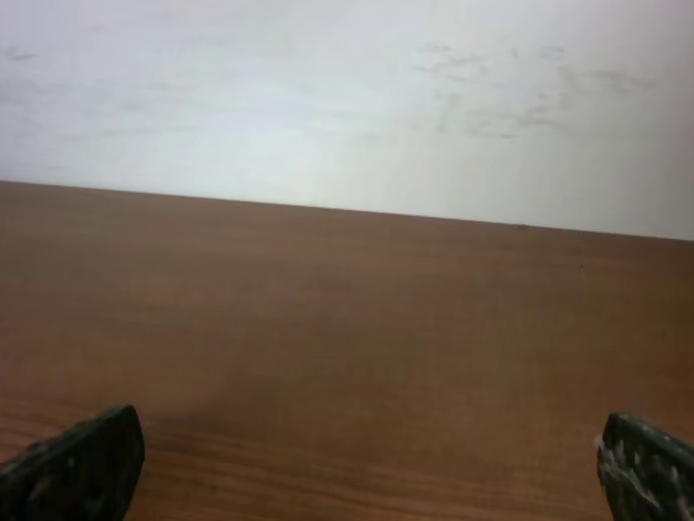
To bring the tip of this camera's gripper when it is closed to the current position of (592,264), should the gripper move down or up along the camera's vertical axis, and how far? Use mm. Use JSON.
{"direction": "up", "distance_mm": 30}

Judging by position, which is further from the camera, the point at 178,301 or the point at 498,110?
the point at 498,110

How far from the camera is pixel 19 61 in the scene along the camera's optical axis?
62.1 centimetres

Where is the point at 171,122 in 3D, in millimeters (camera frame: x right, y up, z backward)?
(-228, 180, -625)

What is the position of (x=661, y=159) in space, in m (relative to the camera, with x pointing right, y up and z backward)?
(0.378, 0.121, -0.537)

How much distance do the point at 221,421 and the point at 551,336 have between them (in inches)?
10.97

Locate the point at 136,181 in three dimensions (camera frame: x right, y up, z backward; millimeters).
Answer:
(-295, 111, -677)

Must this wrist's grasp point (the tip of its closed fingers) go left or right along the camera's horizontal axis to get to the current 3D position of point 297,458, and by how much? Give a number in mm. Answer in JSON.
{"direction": "left", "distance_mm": 36}

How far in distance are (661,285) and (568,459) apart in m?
0.29

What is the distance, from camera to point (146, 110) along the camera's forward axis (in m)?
0.62

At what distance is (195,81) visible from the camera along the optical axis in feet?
1.94

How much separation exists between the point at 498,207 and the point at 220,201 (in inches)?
14.75

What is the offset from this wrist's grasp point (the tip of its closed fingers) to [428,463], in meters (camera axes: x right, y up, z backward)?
(0.045, -0.091, -0.193)

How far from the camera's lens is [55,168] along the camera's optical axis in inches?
27.15

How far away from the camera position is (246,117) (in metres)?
0.60

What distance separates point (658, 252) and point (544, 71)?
259 mm

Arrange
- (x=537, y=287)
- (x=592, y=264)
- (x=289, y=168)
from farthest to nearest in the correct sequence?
(x=289, y=168) > (x=592, y=264) > (x=537, y=287)

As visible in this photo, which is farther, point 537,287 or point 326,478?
point 537,287

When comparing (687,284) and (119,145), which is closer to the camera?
(687,284)

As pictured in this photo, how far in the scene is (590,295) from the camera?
0.46 m

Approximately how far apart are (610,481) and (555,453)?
0.24 meters

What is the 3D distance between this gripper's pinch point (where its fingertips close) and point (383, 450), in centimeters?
22.0

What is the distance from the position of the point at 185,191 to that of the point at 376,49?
0.33 metres

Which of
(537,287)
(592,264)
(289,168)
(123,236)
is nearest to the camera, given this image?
(537,287)

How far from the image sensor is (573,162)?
55.7 centimetres

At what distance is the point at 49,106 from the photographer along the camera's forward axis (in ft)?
2.11

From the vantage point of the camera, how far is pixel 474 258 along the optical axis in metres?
0.52
